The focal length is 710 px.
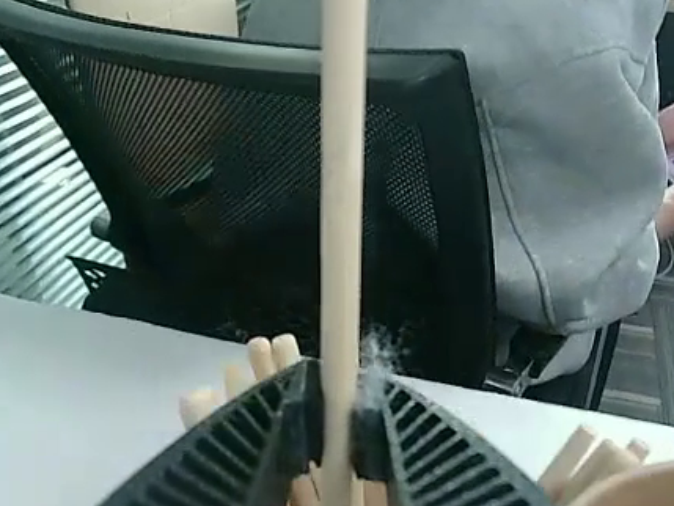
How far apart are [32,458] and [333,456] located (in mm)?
311

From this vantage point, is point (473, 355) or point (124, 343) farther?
point (473, 355)

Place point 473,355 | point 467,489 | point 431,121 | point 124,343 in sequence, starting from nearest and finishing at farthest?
point 467,489 → point 431,121 → point 124,343 → point 473,355

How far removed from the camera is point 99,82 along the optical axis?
50.0 centimetres

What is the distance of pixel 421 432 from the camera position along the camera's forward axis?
112mm

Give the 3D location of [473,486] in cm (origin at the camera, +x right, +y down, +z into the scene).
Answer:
(1.9, 3.2, 9.7)

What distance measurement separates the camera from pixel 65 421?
1.344ft

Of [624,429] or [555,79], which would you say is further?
[555,79]

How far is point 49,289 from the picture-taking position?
103.2 centimetres

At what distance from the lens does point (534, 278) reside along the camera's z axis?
547 mm

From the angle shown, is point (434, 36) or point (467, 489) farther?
point (434, 36)

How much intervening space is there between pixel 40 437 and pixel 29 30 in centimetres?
24.2

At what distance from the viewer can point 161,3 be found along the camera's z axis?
1.017 m

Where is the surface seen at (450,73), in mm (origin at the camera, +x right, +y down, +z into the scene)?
(56, -89, 353)

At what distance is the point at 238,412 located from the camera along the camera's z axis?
117 mm

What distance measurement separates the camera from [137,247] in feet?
2.239

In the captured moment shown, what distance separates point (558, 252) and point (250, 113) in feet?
0.853

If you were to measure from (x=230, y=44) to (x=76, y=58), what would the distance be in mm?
151

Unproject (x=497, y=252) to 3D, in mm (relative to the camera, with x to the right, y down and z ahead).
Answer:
(125, -1, 553)

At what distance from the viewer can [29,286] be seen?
998 mm

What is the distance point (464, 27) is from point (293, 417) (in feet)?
1.456

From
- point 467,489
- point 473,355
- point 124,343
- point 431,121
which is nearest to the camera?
point 467,489

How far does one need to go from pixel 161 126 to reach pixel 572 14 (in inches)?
11.85
